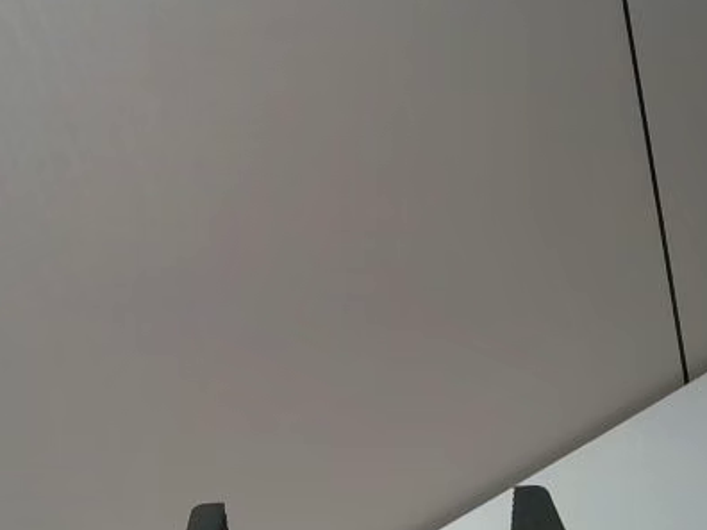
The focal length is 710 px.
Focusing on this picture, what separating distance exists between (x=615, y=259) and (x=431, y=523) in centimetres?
23.8

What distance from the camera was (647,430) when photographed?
0.431 meters

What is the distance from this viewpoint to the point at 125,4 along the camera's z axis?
0.353 meters

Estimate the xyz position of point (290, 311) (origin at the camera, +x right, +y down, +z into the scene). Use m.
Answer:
(-0.037, 0.028, 0.412)

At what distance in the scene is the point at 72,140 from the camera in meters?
0.348

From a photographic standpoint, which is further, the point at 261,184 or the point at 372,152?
the point at 372,152

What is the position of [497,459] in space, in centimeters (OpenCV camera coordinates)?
(10.2, 13.9, 50.0)

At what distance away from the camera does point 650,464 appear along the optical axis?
0.404m

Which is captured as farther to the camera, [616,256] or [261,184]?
[616,256]

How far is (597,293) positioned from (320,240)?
0.233 metres

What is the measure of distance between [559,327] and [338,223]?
0.646ft

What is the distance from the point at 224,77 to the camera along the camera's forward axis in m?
0.380

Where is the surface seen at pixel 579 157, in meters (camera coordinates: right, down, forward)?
(0.159, -0.075, 0.504)

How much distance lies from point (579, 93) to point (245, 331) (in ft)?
0.937

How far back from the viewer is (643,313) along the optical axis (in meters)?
0.556

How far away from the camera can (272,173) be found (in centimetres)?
39.8

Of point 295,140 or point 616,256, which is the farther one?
point 616,256

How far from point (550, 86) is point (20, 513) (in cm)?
41.7

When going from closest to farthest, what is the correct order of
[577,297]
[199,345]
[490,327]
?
[199,345]
[490,327]
[577,297]

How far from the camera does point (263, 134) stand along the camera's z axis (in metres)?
0.394

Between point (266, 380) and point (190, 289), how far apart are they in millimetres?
72

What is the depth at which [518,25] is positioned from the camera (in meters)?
0.467

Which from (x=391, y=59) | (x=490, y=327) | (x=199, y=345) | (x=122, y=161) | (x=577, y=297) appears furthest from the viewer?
(x=577, y=297)
